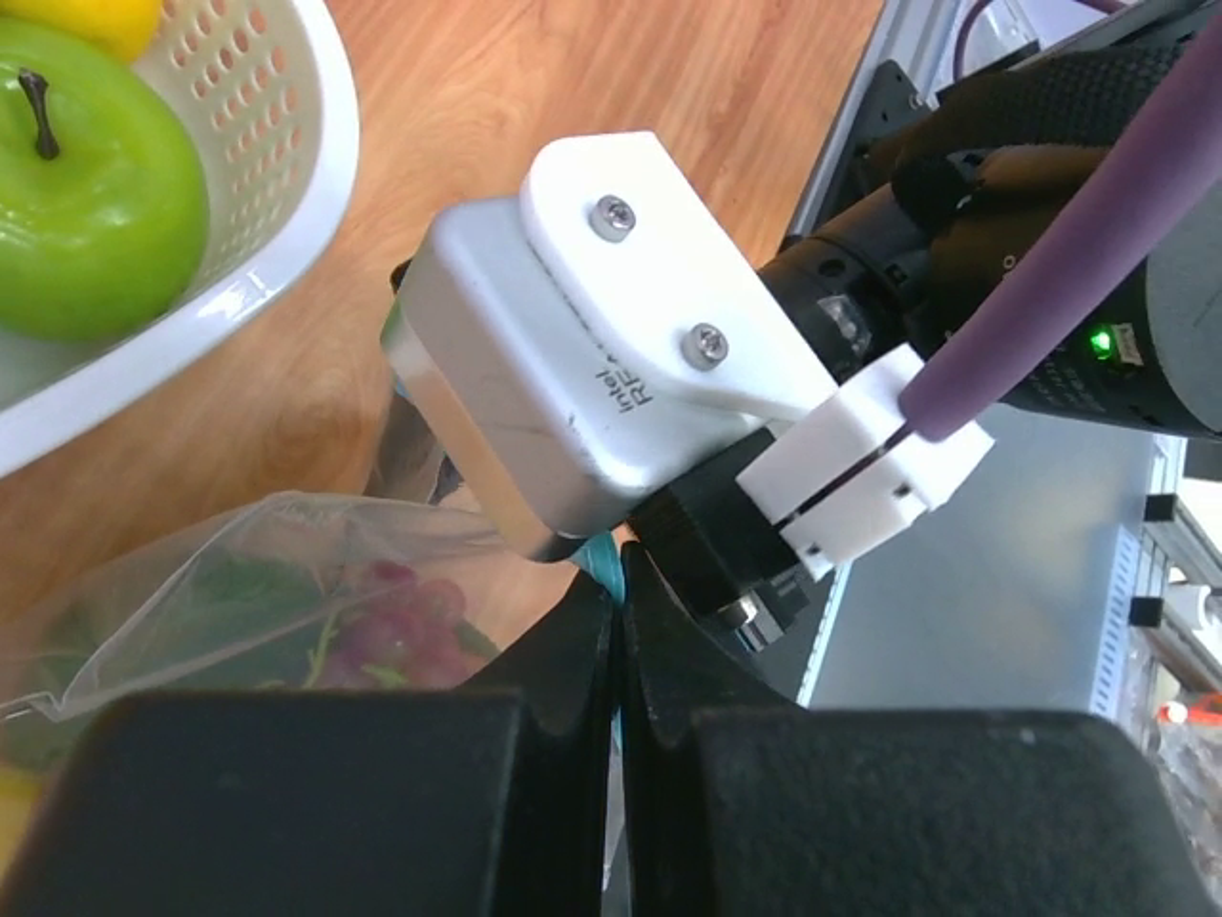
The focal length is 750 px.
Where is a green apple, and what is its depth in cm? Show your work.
Pixel: (104, 191)
Edge pixels: (105, 54), (105, 337)
Size in pixels = 337 − 54 = 283 px
Actual size ≈ 7.5 cm
Depth = focal length × actual size ÷ size in pixels = 750 × 7.5 ÷ 283 = 19.9 cm
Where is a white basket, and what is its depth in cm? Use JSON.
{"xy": [252, 71], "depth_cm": 23.0}
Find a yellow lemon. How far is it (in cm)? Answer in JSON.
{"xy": [111, 29], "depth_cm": 21.0}
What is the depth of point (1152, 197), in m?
0.075
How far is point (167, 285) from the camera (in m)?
0.209
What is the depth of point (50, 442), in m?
0.169
